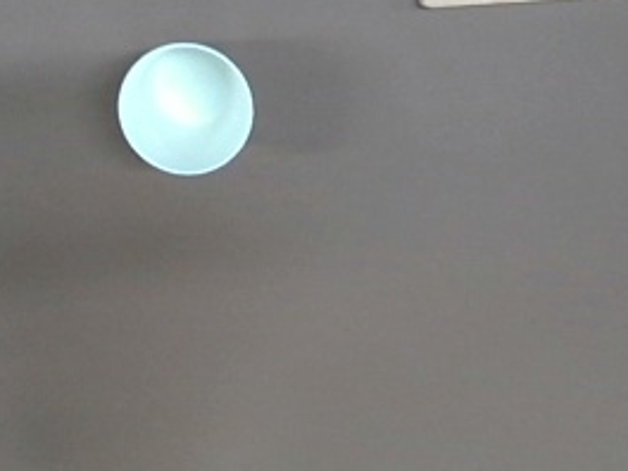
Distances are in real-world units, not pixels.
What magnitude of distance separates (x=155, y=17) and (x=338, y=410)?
0.31m

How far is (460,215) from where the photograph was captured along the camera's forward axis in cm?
64.1

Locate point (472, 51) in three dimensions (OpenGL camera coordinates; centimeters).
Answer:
(10.4, 12.2, -60.5)

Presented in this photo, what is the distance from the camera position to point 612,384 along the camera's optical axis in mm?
694

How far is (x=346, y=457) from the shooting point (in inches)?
27.38

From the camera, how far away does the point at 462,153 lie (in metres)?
0.63

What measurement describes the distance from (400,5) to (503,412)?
0.31 m

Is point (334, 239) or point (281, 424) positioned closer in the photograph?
point (334, 239)

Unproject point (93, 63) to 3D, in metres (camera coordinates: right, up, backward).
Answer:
(-0.143, 0.112, -0.588)

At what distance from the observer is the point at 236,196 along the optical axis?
24.59 inches

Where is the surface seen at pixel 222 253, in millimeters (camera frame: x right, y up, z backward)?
(-64, -12, -637)

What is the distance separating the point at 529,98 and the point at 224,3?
0.21 m

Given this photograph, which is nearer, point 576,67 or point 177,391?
point 576,67

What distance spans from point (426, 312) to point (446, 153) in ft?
0.38

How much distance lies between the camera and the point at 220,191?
623 mm

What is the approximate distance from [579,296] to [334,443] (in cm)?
20.8

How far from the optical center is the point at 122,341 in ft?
2.14

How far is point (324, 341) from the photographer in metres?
0.66

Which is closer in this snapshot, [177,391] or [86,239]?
[86,239]

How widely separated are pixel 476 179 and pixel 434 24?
0.362 feet

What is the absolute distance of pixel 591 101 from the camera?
24.51 inches
